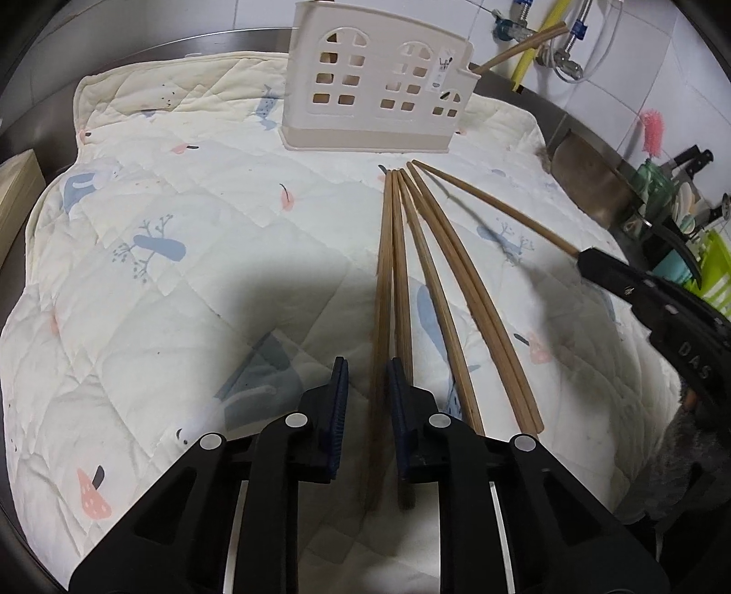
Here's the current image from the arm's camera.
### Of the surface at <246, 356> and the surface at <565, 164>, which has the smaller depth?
surface at <246, 356>

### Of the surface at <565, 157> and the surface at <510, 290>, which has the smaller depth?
surface at <510, 290>

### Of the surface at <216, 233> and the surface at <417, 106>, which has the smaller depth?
surface at <216, 233>

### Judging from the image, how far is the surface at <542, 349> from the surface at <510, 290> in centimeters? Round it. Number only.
5

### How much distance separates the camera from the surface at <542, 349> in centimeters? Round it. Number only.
16

